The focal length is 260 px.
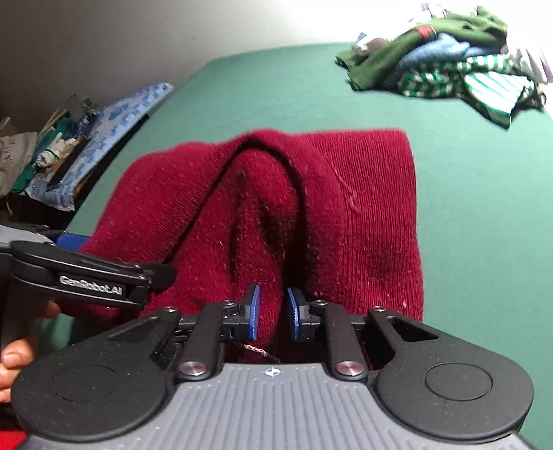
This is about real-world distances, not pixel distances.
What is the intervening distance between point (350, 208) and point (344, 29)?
0.59 meters

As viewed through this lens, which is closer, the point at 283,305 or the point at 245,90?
the point at 283,305

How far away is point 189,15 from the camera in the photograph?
530 mm

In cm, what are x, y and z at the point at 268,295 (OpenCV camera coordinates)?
(-0.5, 4.3, 16.0)

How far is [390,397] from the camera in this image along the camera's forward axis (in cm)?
4.4

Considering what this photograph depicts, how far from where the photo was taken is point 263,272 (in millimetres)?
165

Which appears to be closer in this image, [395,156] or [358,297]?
[358,297]

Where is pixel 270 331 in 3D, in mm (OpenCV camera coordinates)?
(-3, 57, 136)

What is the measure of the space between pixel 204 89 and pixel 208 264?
0.46 m

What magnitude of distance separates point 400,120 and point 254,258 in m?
0.27

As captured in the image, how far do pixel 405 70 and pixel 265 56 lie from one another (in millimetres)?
362

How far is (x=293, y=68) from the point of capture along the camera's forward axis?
1.518 feet

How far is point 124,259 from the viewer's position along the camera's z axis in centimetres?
17.4

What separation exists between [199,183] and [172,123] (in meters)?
0.31

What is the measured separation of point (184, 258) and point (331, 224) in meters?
0.11

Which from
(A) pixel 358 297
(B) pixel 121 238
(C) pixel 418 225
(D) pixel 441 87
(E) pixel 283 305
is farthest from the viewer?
(D) pixel 441 87

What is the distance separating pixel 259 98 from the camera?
0.41 m

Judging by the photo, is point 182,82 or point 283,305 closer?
point 283,305

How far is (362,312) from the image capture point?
12.8 cm

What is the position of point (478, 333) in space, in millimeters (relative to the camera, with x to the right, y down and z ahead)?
(150, 80, 145)

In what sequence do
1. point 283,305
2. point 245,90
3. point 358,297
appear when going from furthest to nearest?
point 245,90, point 283,305, point 358,297

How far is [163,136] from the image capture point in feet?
1.36

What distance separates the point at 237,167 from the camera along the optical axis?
0.620 ft
